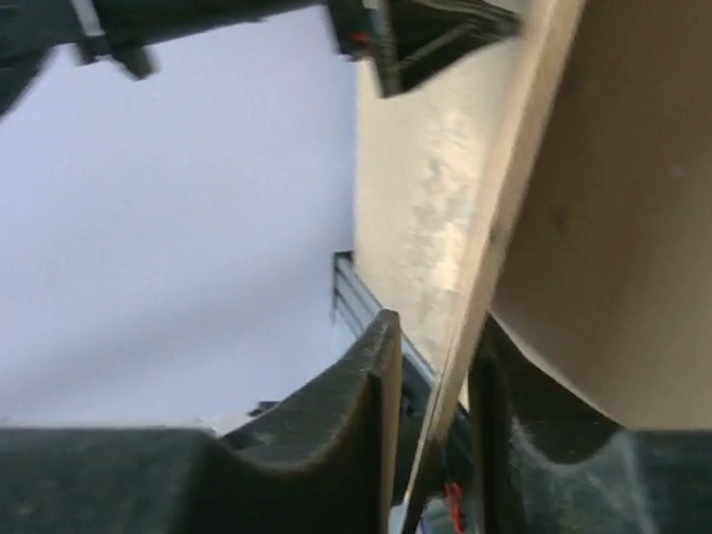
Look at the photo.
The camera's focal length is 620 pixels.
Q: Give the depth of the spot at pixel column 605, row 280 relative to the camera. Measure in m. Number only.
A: 0.293
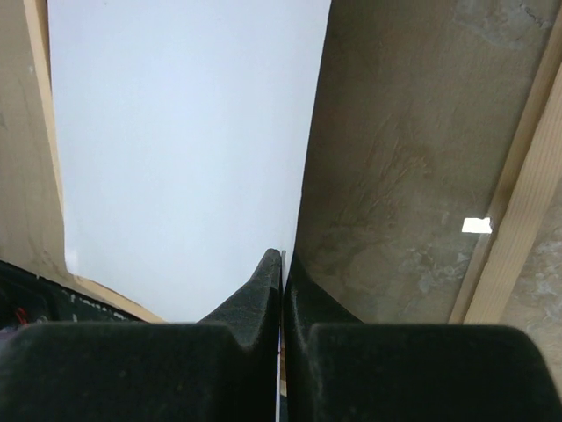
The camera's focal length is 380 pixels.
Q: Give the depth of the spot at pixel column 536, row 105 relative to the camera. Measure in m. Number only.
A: 0.158
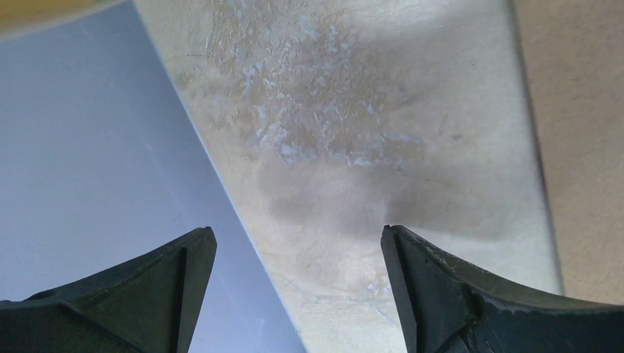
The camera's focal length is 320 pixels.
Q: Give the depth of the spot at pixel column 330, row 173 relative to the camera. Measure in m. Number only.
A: 0.160
